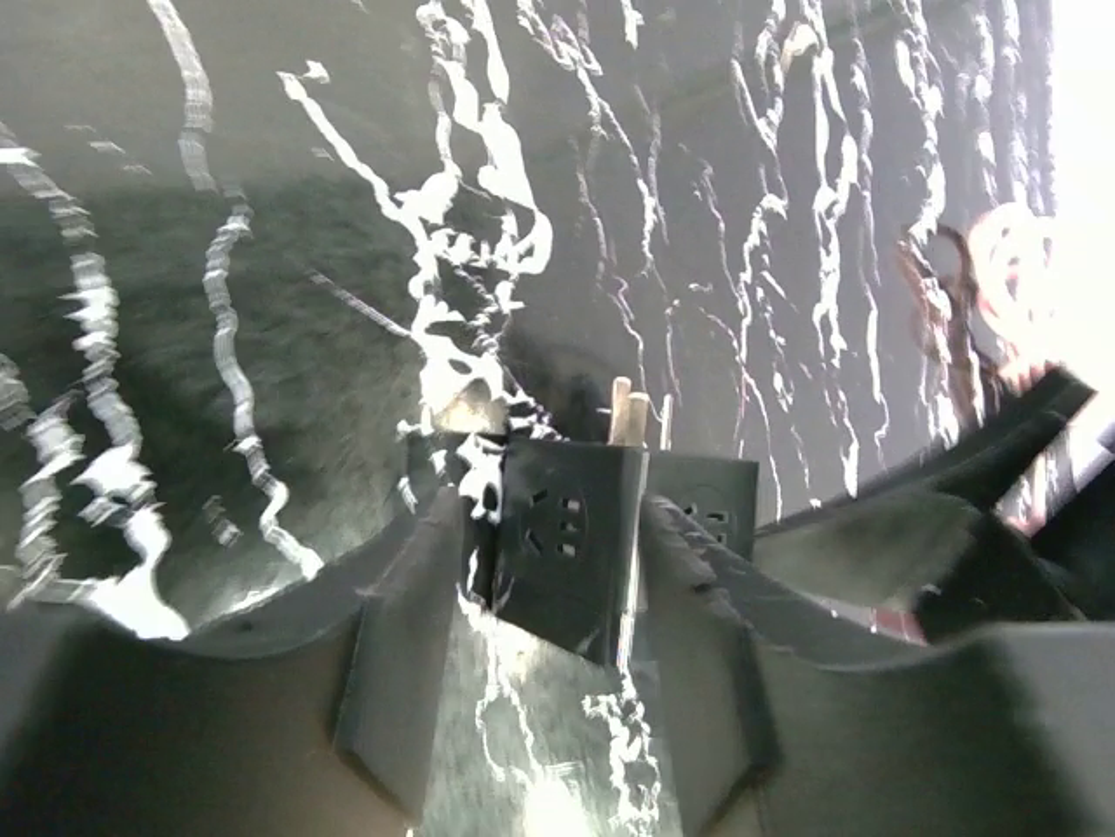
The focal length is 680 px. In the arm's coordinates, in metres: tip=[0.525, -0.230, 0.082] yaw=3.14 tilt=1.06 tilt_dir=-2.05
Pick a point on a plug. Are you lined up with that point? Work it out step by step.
Plug: at (561, 532)
Where the gripper would land if lowered vertically: (411, 491)
Offset right in the picture ≈ 0.029 m
Offset up in the picture ≈ -0.010 m
Picture right, in the arm's axes = (cos(yaw), sin(yaw)) = (cos(3.14), sin(3.14)) = (-1.000, 0.002)
Picture up, in the arm's axes = (-sin(yaw), cos(yaw)) = (-0.002, -1.000)
Move = offset right × picture right + offset up × picture up = 0.029 × (-1.000, 0.002) + (-0.010) × (-0.002, -1.000) = (-0.029, 0.010) m
New position = tip + move = (0.525, -0.230) + (-0.029, 0.010) = (0.496, -0.220) m
Distance to move = √((-0.029)² + 0.010²) = 0.031 m
Lined up (within 0.02 m)? 0.031 ≥ 0.02, so no
